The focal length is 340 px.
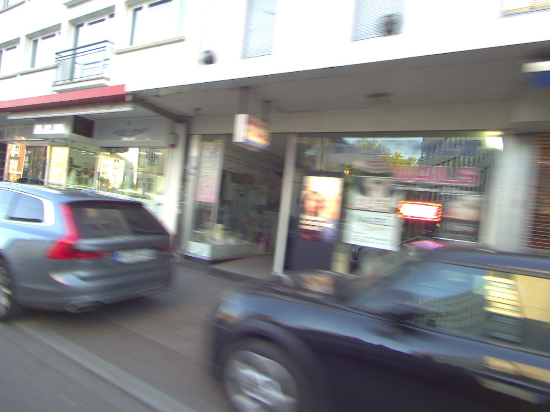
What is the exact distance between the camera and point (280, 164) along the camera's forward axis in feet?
37.0

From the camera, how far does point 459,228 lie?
17.8 ft

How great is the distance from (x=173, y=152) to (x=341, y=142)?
164 inches

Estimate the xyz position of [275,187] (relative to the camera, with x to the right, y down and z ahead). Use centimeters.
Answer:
(0, -55, 1078)

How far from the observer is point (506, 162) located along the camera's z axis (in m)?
5.15

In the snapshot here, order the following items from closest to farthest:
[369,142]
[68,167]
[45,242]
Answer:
[45,242], [369,142], [68,167]

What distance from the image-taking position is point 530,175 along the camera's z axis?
491cm

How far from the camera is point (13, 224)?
12.0ft

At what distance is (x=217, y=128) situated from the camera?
778 cm

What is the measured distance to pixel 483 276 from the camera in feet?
6.43

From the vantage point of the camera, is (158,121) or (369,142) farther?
(158,121)

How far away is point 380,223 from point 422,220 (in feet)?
2.22

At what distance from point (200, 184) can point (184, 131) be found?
1321mm

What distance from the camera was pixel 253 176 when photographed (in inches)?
398

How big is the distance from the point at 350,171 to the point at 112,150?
724 centimetres

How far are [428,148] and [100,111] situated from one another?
6.98 metres

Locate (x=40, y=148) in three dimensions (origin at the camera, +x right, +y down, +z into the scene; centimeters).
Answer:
(-990, -232, 1393)

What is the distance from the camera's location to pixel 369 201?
6.12 m

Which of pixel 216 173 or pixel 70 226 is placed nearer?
pixel 70 226

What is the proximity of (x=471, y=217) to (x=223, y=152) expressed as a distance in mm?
5754

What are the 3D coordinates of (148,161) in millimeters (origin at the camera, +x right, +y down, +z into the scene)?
(-4621, -1571, 12247)

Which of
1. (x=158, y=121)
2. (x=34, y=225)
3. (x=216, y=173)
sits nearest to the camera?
(x=34, y=225)

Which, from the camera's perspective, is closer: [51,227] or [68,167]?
[51,227]
